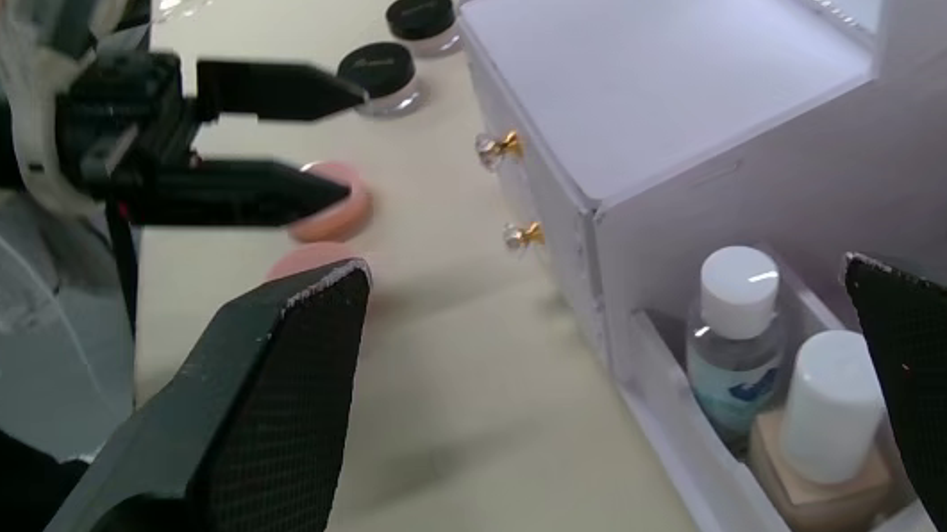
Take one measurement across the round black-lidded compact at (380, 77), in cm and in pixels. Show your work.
Actual size ≈ 5.3 cm
Endpoints: (365, 47), (398, 112)
Apparent size = sqrt((398 - 365)^2 + (112 - 47)^2) = 73 px
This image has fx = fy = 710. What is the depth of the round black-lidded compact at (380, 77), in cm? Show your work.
Distance from the camera = focal length * actual size / apparent size = 710 * 5.3 / 73 = 51.5 cm
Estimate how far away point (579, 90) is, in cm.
27.6
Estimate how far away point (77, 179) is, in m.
0.262
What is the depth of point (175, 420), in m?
0.061
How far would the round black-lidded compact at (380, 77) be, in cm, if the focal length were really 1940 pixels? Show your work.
Distance from the camera = focal length * actual size / apparent size = 1940 * 5.3 / 73 = 140.8 cm
